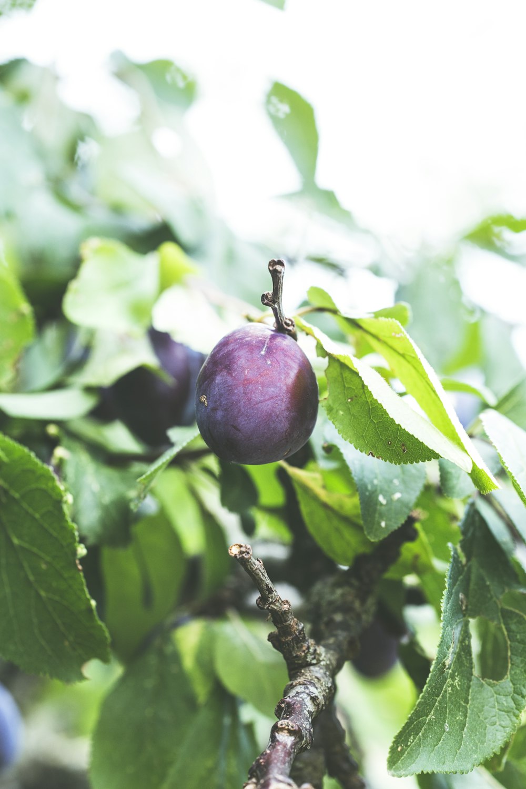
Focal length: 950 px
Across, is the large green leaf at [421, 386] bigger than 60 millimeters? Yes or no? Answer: no
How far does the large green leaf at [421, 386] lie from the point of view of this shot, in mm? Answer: 282
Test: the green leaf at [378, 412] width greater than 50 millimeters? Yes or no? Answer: no
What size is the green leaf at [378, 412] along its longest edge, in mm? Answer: 64
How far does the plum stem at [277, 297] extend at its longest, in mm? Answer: 22
